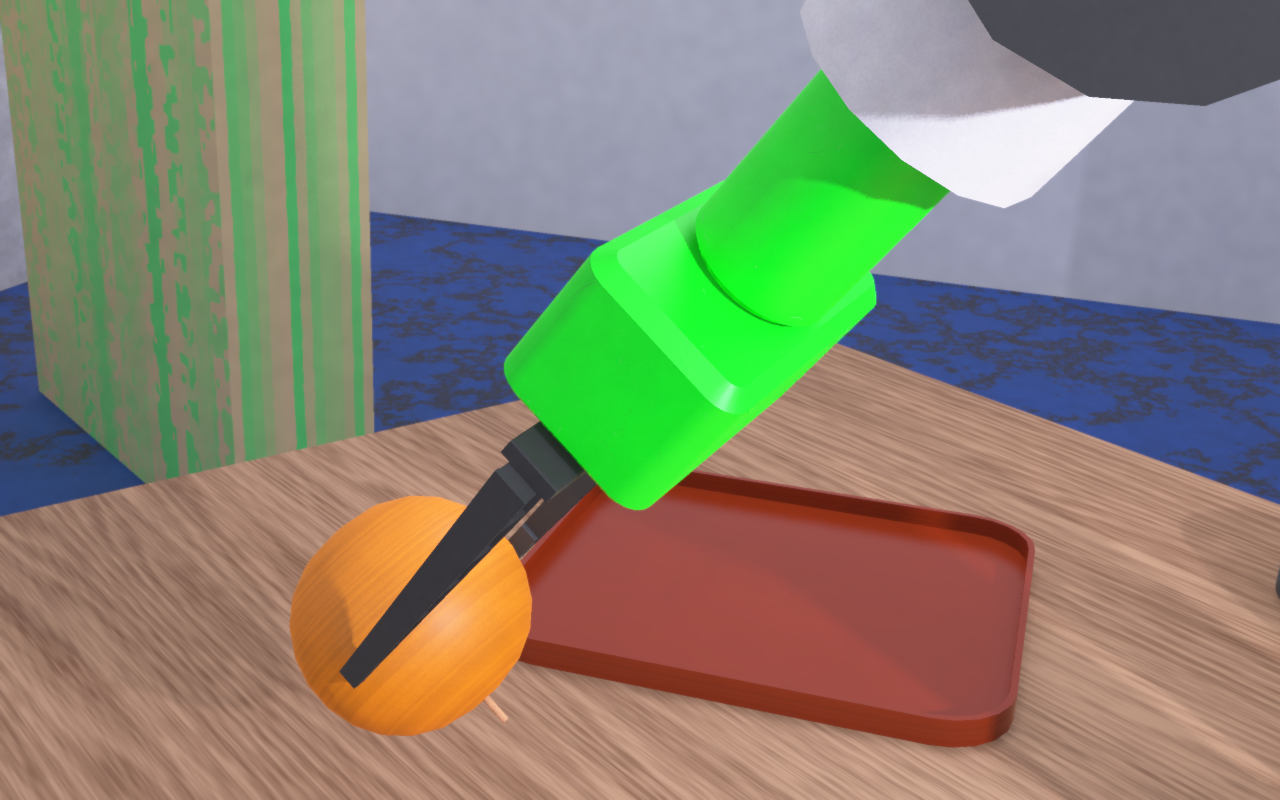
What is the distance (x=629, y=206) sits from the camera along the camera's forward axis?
12.956ft

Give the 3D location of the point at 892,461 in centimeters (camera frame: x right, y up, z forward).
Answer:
(15.1, -3.7, 86.5)

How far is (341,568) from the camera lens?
1.510 ft

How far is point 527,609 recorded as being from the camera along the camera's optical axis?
485 millimetres

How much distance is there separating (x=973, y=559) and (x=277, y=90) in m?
1.417

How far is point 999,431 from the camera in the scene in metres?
0.920

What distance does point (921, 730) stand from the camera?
581 mm

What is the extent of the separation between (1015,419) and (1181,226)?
9.242ft

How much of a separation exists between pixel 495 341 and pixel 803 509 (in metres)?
2.372

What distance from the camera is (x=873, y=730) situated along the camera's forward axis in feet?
1.928

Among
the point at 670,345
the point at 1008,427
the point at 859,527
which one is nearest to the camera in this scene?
the point at 670,345

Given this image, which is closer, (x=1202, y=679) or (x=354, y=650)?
(x=354, y=650)

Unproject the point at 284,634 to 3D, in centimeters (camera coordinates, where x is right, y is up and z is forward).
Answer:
(-15.8, -10.4, 64.3)

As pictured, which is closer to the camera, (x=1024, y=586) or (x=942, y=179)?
(x=942, y=179)

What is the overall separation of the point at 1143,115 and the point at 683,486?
2.992m

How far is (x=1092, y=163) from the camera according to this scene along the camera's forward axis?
353.2 cm

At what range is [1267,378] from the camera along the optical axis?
310.9 centimetres
